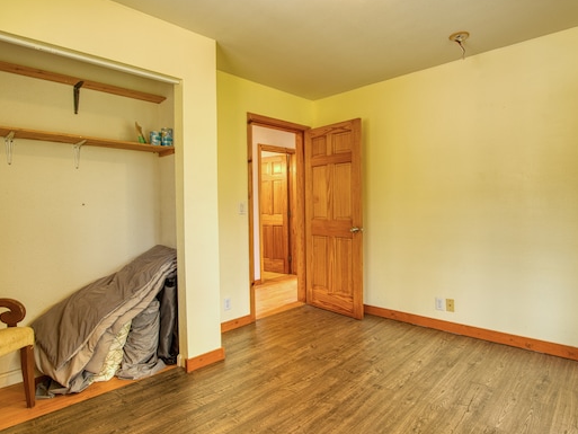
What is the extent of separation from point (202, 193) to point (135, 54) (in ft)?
3.44

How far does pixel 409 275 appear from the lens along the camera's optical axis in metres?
3.44

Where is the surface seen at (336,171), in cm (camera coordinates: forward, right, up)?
(377, 55, 52)

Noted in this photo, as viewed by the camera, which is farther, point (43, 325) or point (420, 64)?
point (420, 64)

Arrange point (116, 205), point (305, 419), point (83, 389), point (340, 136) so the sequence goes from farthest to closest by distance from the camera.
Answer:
point (340, 136), point (116, 205), point (83, 389), point (305, 419)

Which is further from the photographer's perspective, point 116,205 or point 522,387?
point 116,205

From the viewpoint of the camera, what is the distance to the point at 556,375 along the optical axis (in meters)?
2.29

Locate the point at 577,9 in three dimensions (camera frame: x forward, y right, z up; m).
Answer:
(2.18, 2.01, 1.45)

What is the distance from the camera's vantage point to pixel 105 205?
2800 millimetres

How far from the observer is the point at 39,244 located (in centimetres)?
250

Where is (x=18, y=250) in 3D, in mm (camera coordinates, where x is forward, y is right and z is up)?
(2410, -1883, -235)

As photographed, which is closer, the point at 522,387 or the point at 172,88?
the point at 522,387

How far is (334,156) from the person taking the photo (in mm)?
3774

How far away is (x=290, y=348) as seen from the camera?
2912 mm

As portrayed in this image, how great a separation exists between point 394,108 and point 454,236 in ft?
4.85

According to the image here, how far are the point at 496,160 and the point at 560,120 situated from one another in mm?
530

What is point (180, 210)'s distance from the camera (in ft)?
8.41

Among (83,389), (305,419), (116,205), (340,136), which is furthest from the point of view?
(340,136)

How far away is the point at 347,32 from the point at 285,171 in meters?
3.32

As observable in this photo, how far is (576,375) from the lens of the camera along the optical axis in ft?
7.48

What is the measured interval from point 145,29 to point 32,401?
253 cm

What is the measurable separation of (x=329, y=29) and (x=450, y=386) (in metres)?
2.73

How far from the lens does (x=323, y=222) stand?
3929mm
